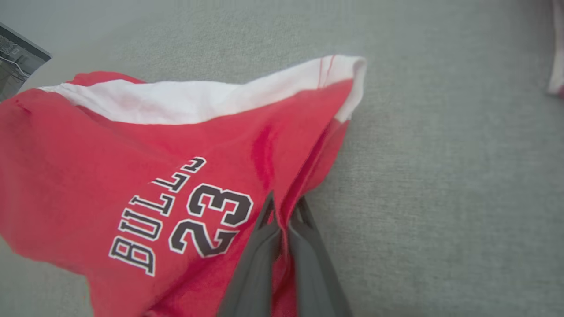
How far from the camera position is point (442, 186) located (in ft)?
0.325

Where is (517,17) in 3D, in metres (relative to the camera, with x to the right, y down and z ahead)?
(0.126, -0.085, 0.106)

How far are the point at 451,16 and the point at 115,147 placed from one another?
23.3cm

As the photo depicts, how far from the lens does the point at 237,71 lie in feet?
0.533

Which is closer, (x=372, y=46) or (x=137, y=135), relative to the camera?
(x=372, y=46)

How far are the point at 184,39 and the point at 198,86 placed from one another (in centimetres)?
9.5

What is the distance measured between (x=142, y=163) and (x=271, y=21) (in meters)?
0.144

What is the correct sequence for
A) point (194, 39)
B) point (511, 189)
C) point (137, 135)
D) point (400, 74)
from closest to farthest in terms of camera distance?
point (511, 189), point (400, 74), point (137, 135), point (194, 39)

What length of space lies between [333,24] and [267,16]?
0.060 metres

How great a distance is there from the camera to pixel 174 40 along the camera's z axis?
0.217 m

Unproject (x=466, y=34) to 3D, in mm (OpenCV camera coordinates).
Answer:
(101, -78, 113)

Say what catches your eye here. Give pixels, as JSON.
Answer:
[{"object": "red shorts", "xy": [109, 167]}]

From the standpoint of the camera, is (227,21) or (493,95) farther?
(227,21)

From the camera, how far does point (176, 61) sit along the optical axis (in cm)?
20.0

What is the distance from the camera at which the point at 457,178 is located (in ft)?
0.321

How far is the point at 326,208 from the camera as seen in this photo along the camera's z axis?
114 mm

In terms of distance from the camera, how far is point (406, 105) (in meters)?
0.114

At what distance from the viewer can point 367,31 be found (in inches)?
5.30
